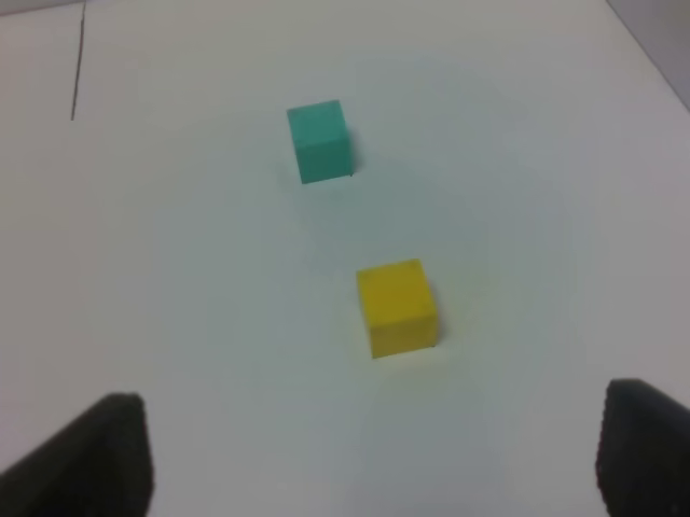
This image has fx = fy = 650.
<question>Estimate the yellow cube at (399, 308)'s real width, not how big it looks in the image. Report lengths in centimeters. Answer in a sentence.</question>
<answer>Measured across, the yellow cube at (399, 308) comes to 4.1 cm.</answer>
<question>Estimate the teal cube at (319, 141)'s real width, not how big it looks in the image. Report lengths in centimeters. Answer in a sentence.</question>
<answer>Measured across, the teal cube at (319, 141) comes to 4.0 cm.</answer>
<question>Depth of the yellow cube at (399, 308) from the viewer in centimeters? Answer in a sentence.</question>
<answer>The distance between the lens and the yellow cube at (399, 308) is 37.1 cm.</answer>
